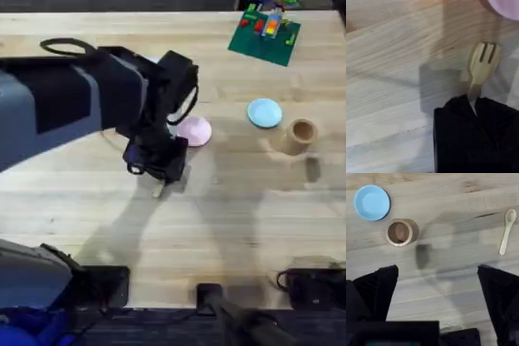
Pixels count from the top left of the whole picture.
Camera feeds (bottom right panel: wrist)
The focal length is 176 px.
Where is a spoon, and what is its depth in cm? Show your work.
Location: (507, 231)
Opposite edges: (504, 253), (511, 209)
Size in the image = sqrt((511 - 504)^2 + (253 - 209)^2) = 45 px
Real size ≈ 10.6 cm
Depth = focal length * real size / size in the image = 176 * 10.6 / 45 = 41.5 cm
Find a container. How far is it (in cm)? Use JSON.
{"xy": [401, 232], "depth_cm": 38.3}
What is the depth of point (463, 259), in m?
0.430
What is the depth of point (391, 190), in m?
0.405
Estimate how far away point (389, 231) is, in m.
0.363
